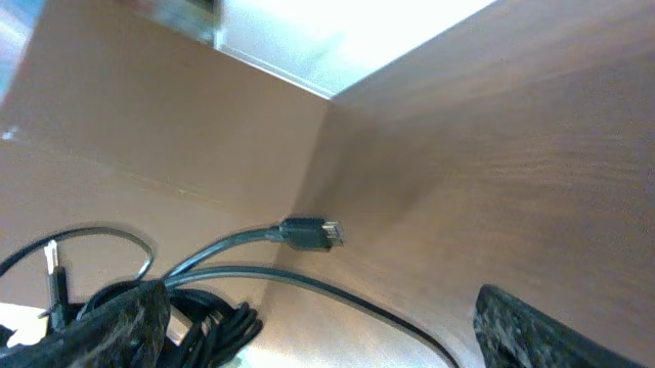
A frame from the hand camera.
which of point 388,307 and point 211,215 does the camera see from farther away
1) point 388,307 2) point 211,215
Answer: 2
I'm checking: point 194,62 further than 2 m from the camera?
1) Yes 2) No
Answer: 2
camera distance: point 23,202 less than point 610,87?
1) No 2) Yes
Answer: 1
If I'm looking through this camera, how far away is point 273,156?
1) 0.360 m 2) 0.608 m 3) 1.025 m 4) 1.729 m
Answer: 3
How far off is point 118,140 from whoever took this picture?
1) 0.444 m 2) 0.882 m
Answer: 2
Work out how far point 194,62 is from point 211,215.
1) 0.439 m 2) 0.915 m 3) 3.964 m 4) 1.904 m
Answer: 1
